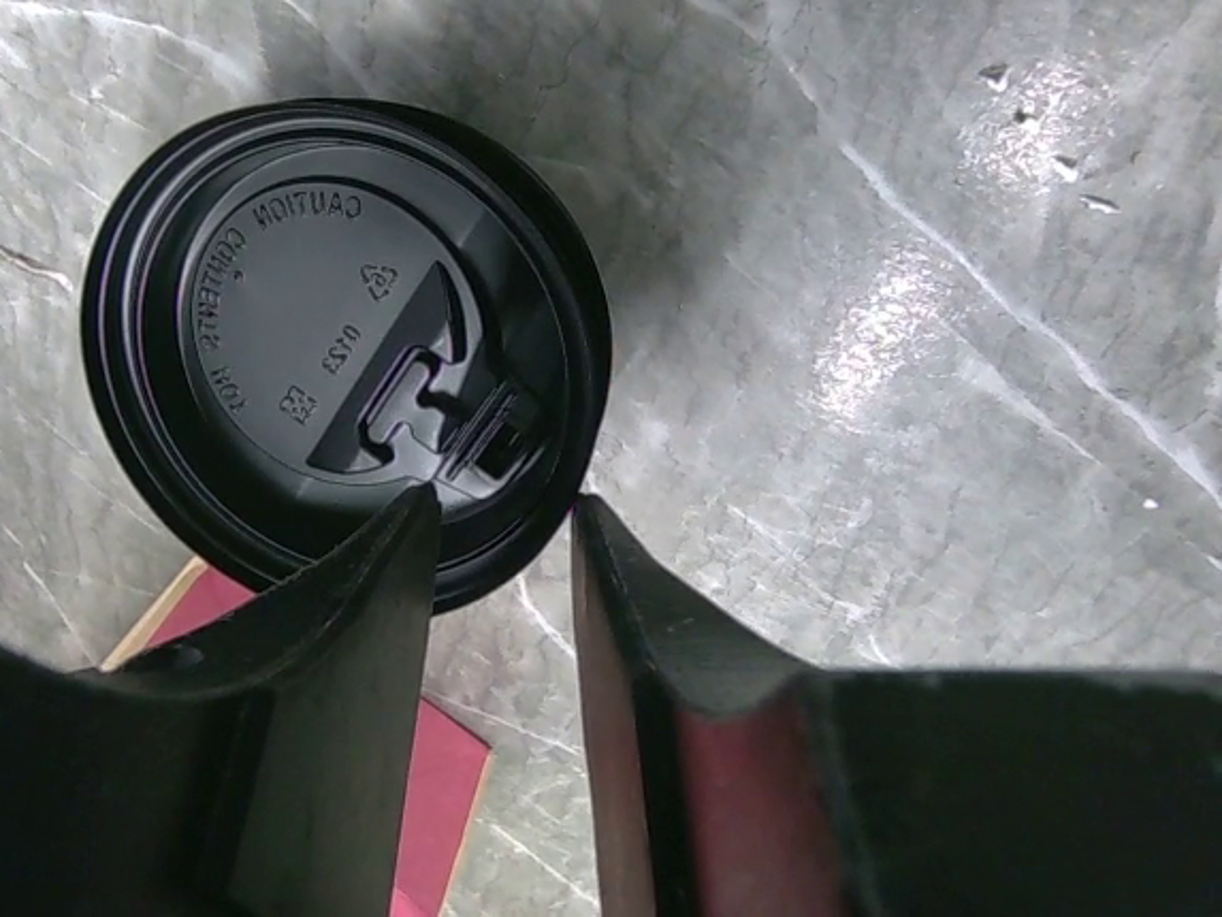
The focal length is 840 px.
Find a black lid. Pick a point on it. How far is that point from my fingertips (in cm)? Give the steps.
Where the fingertips would meet: pixel (503, 510), depth ≈ 14.9 cm
Black lid: pixel (348, 303), depth ≈ 14.9 cm
Ahead = object depth - fingertip depth = 14.9 - 14.9 = 0.0 cm
Right of the fingertips ≈ -2.8 cm
Down from the fingertips ≈ -3.7 cm
Distance = √(ahead² + right² + down²) = √(0.0² + (-2.8)² + (-3.7)²) = 4.6 cm
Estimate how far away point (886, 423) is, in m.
0.17
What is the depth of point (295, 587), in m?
0.10
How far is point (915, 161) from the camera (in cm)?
14.3
